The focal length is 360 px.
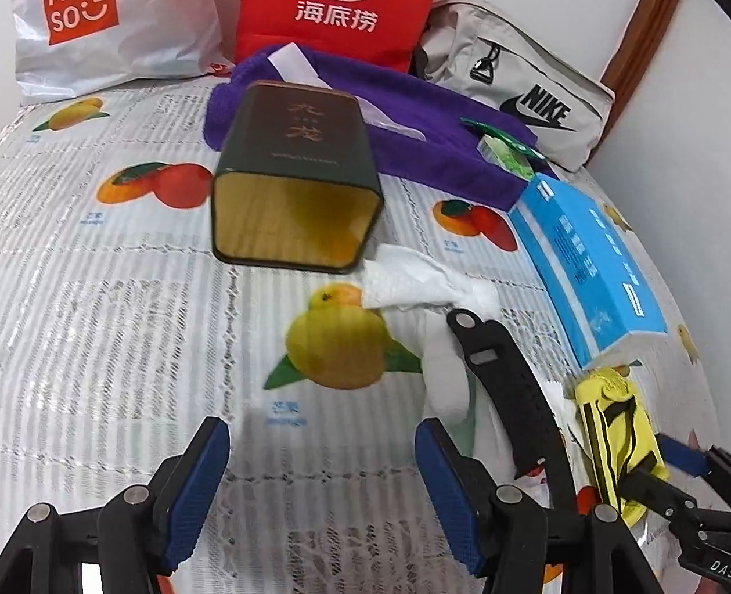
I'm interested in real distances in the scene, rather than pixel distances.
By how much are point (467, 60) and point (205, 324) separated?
47.1 cm

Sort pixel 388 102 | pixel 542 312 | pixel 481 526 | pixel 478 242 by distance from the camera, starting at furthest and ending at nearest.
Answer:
pixel 388 102 > pixel 478 242 > pixel 542 312 > pixel 481 526

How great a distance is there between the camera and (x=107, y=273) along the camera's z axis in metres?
0.16

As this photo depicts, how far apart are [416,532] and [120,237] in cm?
22.1

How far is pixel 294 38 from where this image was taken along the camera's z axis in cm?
34.7

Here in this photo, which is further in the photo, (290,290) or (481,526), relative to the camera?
(290,290)

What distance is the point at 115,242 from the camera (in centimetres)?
16.9

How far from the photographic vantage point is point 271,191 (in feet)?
0.50

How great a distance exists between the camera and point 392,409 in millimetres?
162

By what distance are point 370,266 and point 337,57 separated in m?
0.33

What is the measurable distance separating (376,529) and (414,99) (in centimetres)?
45.6

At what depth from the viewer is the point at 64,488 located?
0.09 metres

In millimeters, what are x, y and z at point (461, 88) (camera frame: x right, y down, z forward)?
(138, -286, 417)

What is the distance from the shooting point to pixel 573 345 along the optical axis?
23.3cm

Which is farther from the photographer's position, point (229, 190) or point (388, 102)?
point (388, 102)

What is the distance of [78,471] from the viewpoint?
9.7cm

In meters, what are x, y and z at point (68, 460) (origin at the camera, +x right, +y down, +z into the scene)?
(-0.121, 0.065, 0.097)

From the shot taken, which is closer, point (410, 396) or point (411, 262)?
point (410, 396)

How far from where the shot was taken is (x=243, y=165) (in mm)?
143

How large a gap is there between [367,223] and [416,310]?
0.195 feet

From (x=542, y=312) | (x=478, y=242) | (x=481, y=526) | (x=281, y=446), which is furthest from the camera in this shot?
(x=478, y=242)

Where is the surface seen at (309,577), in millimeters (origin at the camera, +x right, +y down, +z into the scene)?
(-19, 108, 105)

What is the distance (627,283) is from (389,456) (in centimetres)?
21.1
